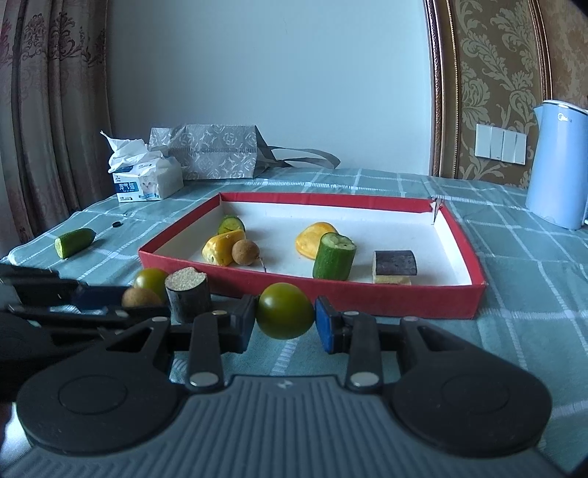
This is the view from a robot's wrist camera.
(1) how wide would u say the small brown fruit seen at 244,252 is
Roughly is fine. Use a full sentence.
Solution: Width-wise, the small brown fruit seen at 244,252 comes in at 0.03 m.
(2) Depth-wise, the dark eggplant chunk seen at 186,295 or the cucumber stub seen at 334,257: which comes first? Use a full sentence.
Solution: From the camera's viewpoint, the closer of the dark eggplant chunk seen at 186,295 and the cucumber stub seen at 334,257 is the dark eggplant chunk.
(3) Tell me the distance from the viewpoint to the green cucumber slice seen at 231,224. Roughly is fine. Use a full sentence.
Solution: The camera's distance to the green cucumber slice seen at 231,224 comes out to 0.30 m.
(4) For the green round fruit seen at 284,311 and the grey bag seen at 217,151, whose distance to the camera is larger? Use a full sentence.
Solution: For the green round fruit seen at 284,311 versus the grey bag seen at 217,151, the deeper object is the grey bag.
(5) Which is nearer to us in this shot, the small brown fruit seen at 244,252 or the tissue pack seen at 147,175? Use a full sentence.
Solution: In this photo, of the small brown fruit seen at 244,252 and the tissue pack seen at 147,175, the one closer to the camera is the small brown fruit.
